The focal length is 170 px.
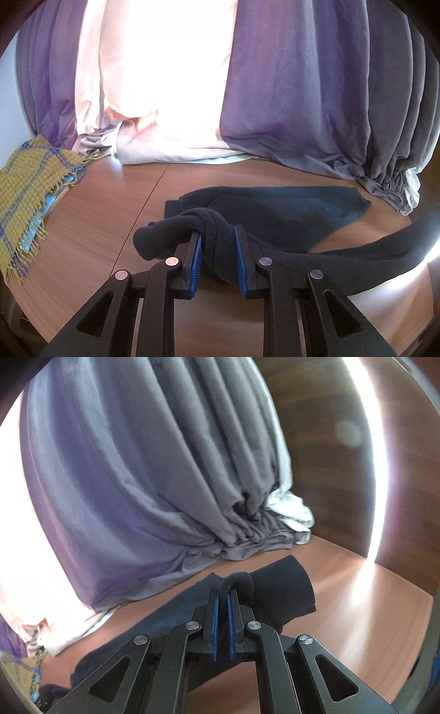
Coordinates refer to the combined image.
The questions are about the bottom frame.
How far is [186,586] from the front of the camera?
0.492 m

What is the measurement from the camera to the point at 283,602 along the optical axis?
0.127m

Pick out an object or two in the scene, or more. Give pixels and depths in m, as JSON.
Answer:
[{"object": "ribbed cuff", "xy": [284, 585], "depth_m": 0.135}]

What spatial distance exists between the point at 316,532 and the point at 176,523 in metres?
0.447

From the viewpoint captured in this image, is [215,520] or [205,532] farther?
[205,532]

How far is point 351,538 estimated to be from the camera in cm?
38.5

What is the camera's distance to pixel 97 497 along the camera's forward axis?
1.113 feet

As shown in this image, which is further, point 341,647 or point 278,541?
point 278,541

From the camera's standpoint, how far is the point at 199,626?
0.247ft

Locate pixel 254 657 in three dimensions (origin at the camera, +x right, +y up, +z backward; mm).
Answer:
(15, -52, -63)

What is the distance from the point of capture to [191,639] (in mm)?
70

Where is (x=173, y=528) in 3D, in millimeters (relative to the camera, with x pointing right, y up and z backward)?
(-132, 39, -432)

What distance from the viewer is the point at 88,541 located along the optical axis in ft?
1.039

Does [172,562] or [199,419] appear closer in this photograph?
[199,419]

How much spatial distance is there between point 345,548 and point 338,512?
11.7 centimetres

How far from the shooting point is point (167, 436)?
0.298 m

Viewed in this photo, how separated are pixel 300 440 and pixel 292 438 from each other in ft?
0.095

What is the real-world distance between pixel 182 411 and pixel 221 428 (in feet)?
0.349
